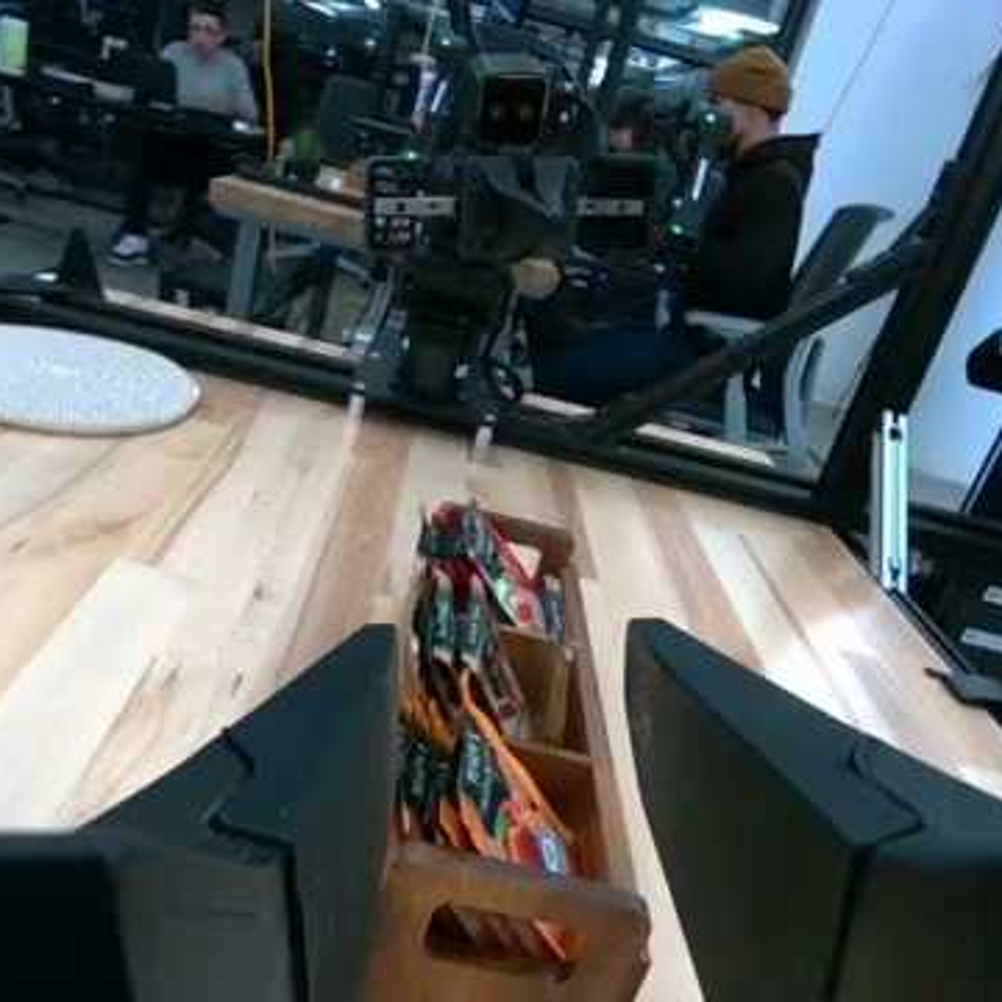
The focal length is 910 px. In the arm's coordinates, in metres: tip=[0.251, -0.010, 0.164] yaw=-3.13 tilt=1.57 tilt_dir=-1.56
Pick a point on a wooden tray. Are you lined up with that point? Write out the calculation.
Wooden tray: pixel (571, 700)
Where the gripper would land if lowered vertically: below the picture
Error right in the picture ≈ 0.073 m
Error up in the picture ≈ 0.209 m
Picture right, in the arm's axes = (cos(yaw), sin(yaw)) = (cos(-3.13), sin(-3.13)) = (-1.000, -0.012)
Picture up, in the arm's axes = (-sin(yaw), cos(yaw)) = (0.012, -1.000)
Move = error right × picture right + error up × picture up = 0.073 × (-1.000, -0.012) + 0.209 × (0.012, -1.000) = (-0.070, -0.210) m
Goal = tip + move = (0.251, -0.010) + (-0.070, -0.210) = (0.181, -0.220) m
Distance to move = √((-0.070)² + (-0.210)²) = 0.221 m
Lined up (within 0.02 m)? 0.221 ≥ 0.02, so no
